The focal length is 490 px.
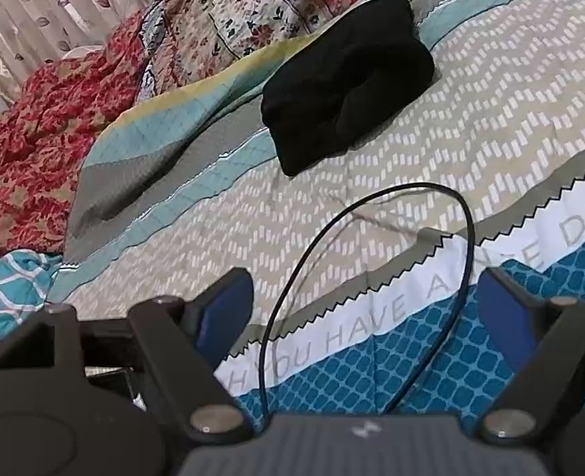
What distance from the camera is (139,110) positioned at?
897mm

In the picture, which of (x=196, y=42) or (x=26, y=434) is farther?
(x=196, y=42)

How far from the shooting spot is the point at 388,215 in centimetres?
35.7

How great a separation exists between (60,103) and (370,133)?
1006 millimetres

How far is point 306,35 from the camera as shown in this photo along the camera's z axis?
0.73m

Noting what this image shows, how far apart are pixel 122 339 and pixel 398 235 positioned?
28.0 centimetres

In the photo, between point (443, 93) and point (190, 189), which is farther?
point (190, 189)

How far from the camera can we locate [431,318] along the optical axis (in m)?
0.28

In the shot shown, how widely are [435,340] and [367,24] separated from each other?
1.175ft

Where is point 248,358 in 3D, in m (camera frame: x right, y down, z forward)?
(-0.035, 0.094, 0.380)

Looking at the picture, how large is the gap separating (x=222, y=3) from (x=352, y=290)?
66.2cm

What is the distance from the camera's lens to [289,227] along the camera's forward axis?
1.537 ft

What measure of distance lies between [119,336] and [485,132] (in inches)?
12.44

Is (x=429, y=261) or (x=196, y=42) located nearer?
(x=429, y=261)

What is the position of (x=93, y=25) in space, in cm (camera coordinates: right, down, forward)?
(-65.6, -64.2, 139.1)

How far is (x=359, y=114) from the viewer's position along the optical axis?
0.46 metres

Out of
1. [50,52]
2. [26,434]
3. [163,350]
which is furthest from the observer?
[50,52]

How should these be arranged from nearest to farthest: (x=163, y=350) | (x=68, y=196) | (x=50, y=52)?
(x=163, y=350) → (x=68, y=196) → (x=50, y=52)

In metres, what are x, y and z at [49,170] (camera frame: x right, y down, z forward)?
(-0.561, -0.133, 1.037)

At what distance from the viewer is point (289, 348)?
1.172 feet

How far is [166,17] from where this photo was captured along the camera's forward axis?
102.2 cm

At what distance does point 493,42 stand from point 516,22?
0.114ft

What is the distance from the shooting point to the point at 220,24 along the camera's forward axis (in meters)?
0.79
